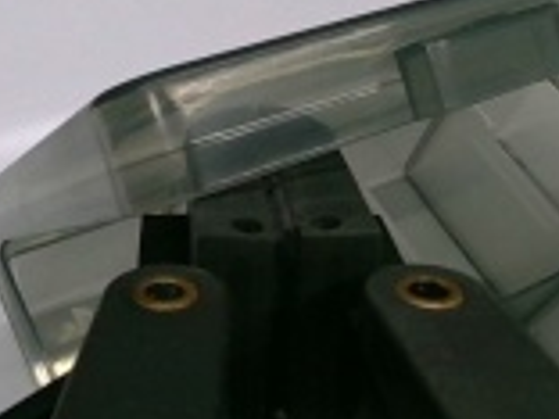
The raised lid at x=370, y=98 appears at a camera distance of 90 mm.
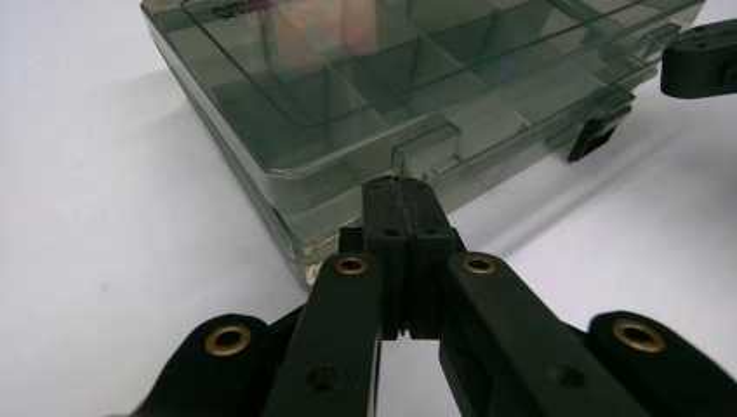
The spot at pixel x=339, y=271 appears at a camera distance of 72 mm.
